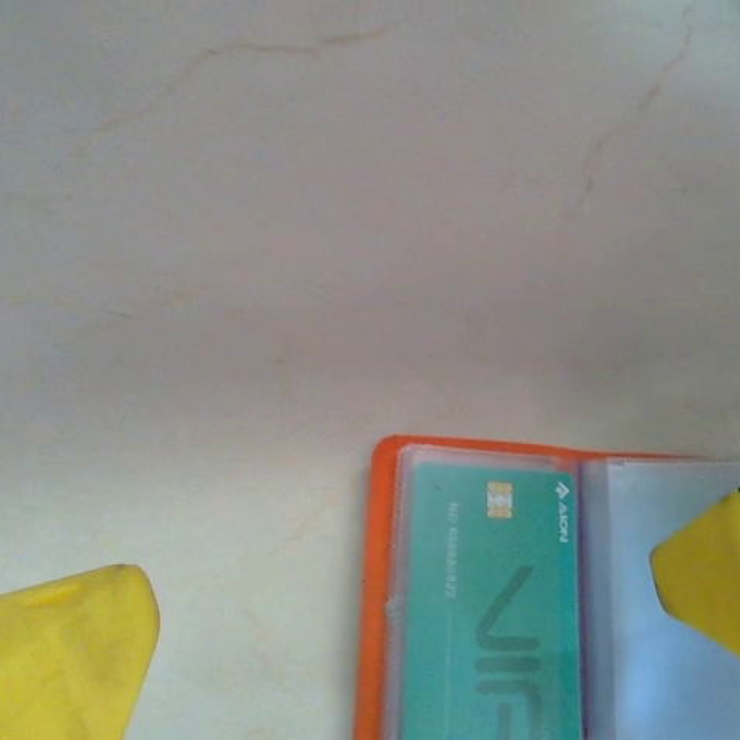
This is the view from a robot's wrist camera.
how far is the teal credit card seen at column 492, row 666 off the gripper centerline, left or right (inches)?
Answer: 0.4 inches to the right
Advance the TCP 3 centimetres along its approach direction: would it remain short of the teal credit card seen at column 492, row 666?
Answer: yes
